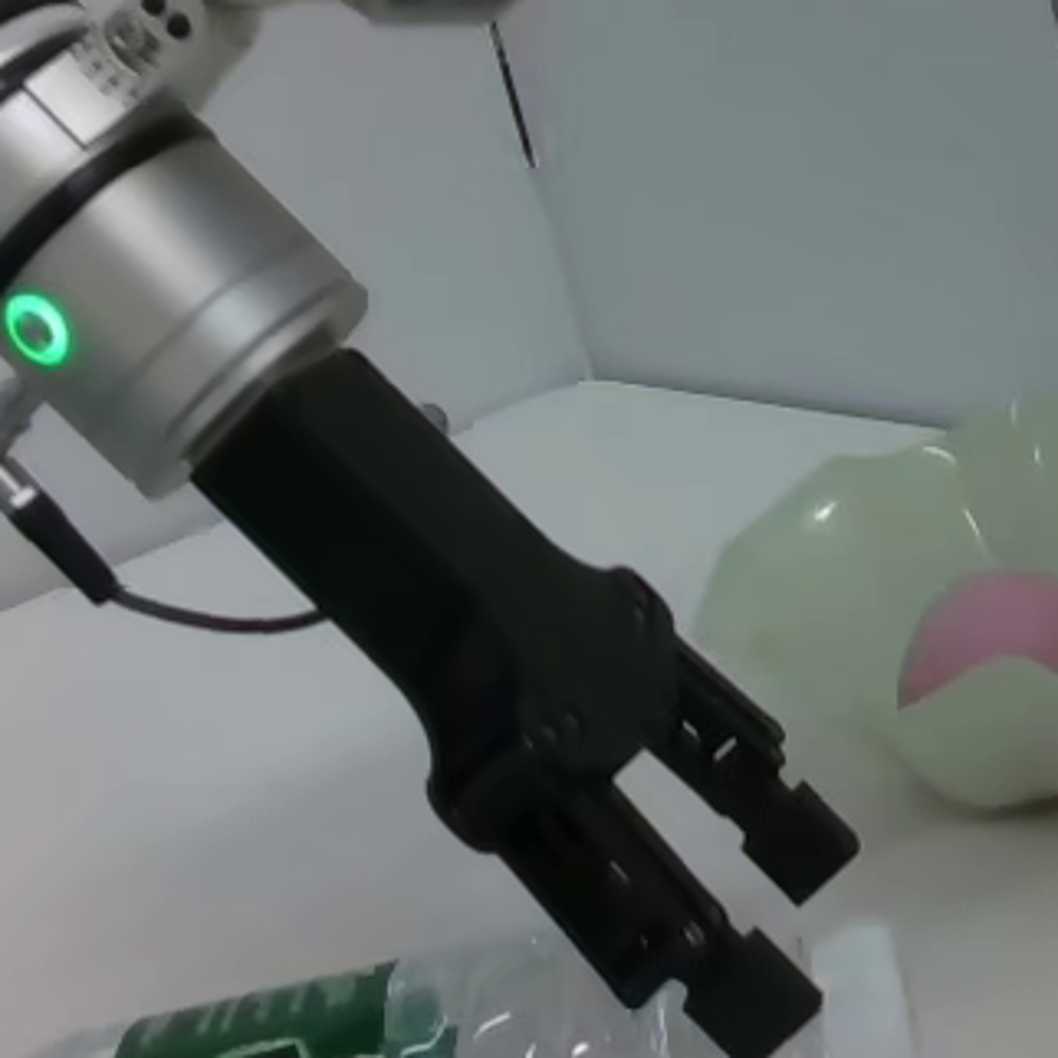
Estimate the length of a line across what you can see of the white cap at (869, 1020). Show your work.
Actual size ≈ 1.7 cm
Edge pixels: (823, 1027), (908, 1015)
Apparent size = sqrt((908 - 823)^2 + (1027 - 1015)^2) = 86 px
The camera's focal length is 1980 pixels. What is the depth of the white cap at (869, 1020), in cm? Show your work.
Depth = focal length * actual size / apparent size = 1980 * 1.7 / 86 = 39.1 cm
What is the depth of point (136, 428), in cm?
36.2
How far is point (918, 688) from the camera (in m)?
0.514
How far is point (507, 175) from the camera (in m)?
1.049
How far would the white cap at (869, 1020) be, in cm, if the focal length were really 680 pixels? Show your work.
Depth = focal length * actual size / apparent size = 680 * 1.7 / 86 = 13.4 cm
